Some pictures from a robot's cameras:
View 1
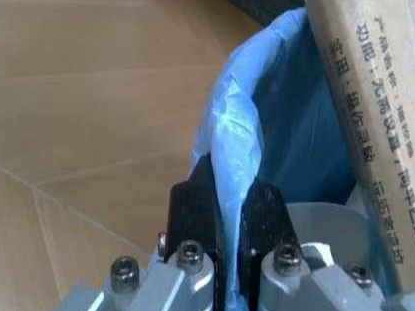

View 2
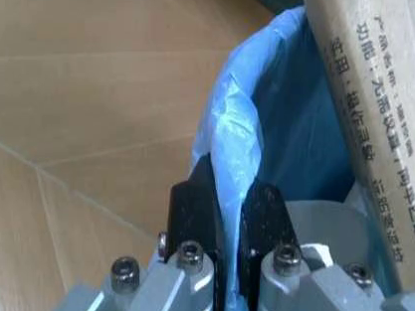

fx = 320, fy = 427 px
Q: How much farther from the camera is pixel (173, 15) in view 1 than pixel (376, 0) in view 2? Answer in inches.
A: 22.9 inches
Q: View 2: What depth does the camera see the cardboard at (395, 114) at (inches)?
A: 3.7 inches
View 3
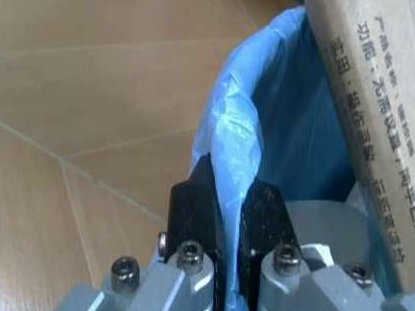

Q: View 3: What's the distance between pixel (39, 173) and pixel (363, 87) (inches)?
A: 13.0 inches
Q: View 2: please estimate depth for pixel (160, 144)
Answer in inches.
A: 17.7 inches
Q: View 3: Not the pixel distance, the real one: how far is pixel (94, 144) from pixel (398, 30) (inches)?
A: 13.3 inches
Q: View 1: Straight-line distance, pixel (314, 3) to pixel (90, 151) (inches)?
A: 15.2 inches
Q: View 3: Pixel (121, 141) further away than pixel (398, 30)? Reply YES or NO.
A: YES
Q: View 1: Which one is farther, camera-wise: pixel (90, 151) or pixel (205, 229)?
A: pixel (90, 151)
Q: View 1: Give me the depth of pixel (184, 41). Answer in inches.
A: 25.7 inches
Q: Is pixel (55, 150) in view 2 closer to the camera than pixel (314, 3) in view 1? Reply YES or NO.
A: NO
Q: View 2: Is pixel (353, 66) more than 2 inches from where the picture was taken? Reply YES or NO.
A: YES
